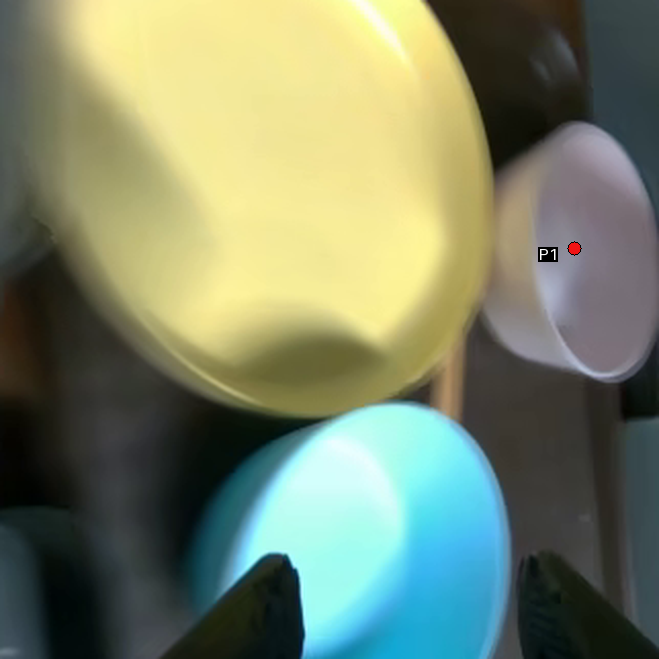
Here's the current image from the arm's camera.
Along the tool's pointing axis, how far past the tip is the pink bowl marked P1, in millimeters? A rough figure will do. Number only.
288
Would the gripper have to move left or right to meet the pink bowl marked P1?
right
